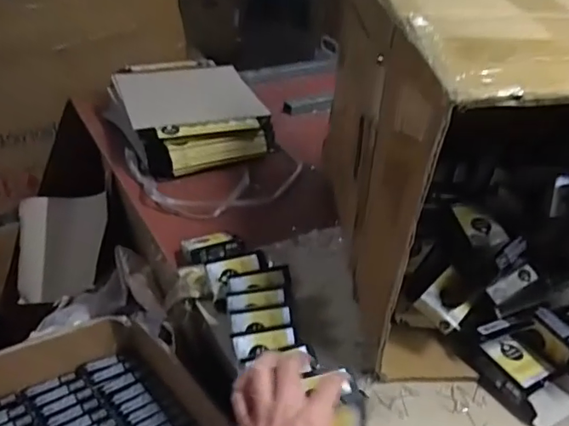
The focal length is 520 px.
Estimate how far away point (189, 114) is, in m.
0.947
